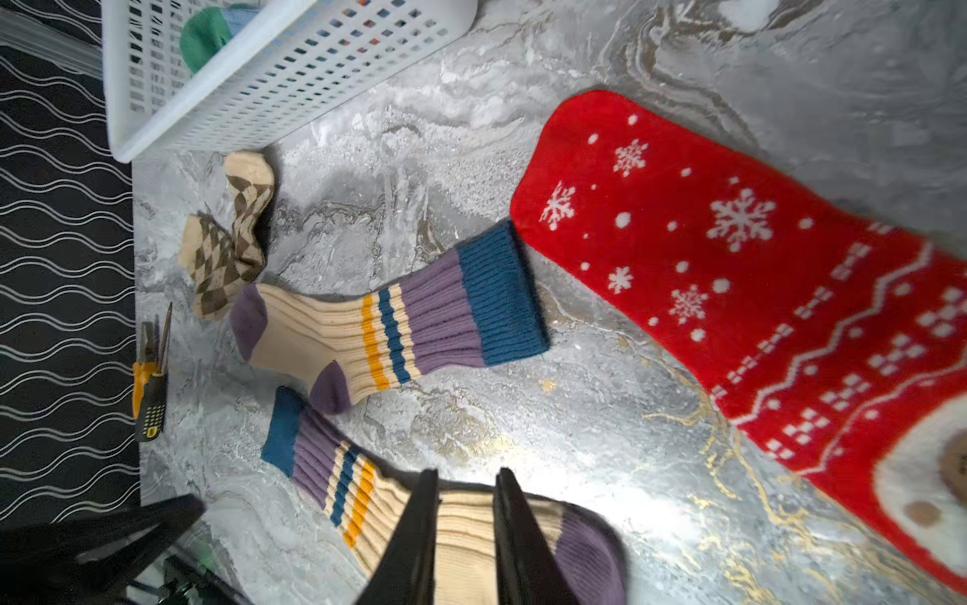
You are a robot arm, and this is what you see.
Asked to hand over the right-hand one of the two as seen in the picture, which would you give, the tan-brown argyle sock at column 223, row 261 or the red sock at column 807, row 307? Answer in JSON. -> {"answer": "the red sock"}
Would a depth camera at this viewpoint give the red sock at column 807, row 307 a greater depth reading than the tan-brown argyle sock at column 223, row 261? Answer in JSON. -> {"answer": "no"}
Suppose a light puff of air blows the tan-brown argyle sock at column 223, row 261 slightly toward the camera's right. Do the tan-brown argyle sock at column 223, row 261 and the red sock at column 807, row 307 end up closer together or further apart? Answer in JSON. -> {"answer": "closer together"}
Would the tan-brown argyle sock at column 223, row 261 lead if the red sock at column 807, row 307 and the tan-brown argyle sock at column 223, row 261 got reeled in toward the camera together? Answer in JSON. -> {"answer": "no"}
